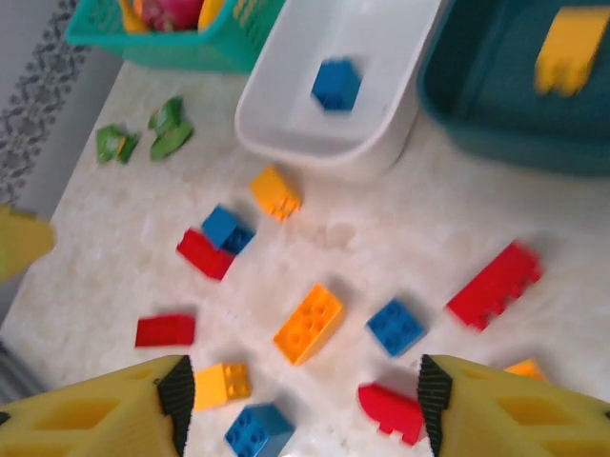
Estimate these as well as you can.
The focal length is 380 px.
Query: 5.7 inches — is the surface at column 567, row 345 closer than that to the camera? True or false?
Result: false
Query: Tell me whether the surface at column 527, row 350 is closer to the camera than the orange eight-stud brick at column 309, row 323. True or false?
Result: true
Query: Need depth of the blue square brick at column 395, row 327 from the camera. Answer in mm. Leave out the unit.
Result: 273
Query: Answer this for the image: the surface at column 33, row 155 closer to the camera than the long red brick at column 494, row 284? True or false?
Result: false
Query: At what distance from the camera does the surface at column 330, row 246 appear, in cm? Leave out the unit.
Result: 34.3
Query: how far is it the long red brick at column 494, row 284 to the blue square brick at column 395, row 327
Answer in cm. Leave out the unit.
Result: 7.4
